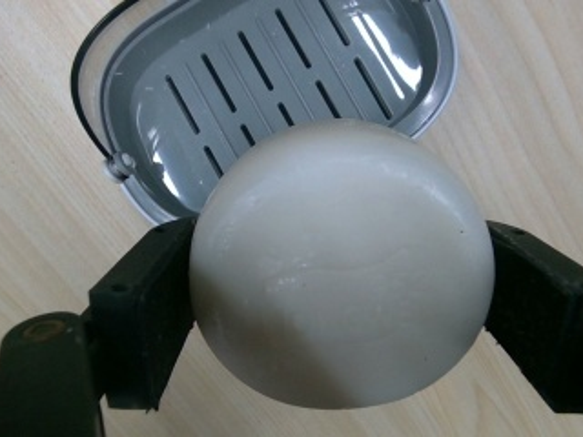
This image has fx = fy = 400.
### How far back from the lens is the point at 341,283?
7.6 centimeters

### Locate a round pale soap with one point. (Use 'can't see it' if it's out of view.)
341,259

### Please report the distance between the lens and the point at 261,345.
8.1 centimeters

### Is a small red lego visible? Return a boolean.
false

